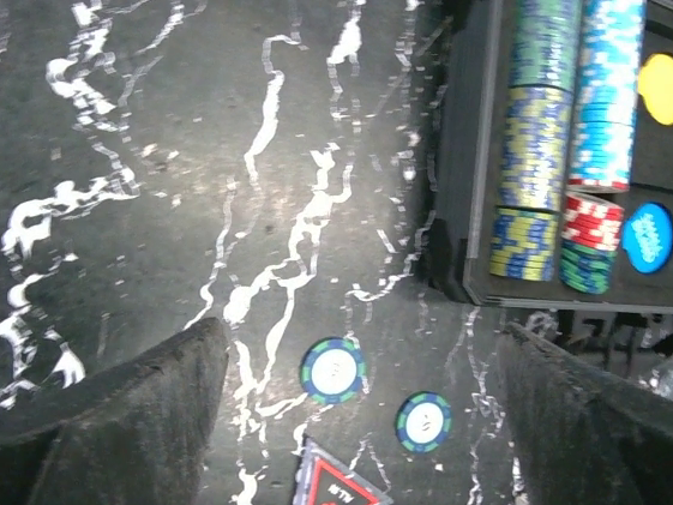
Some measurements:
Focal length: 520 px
1. How far back from the lens is point (107, 305), in m? Round it.
0.26 metres.
2. Point (216, 350) from point (398, 500), distance, in m? Round it.
0.24 metres.
3. checking depth order, point (44, 408) or point (398, 500) nearer the camera?
Point (44, 408).
4. Point (216, 350) or point (505, 266): which one is farther away from the camera?
Point (505, 266).
5. Is point (412, 227) out past 0.45 metres from the camera? Yes or no?
No.
6. Distance of point (44, 408) relative to point (416, 259), in m? Round it.
0.26 metres.
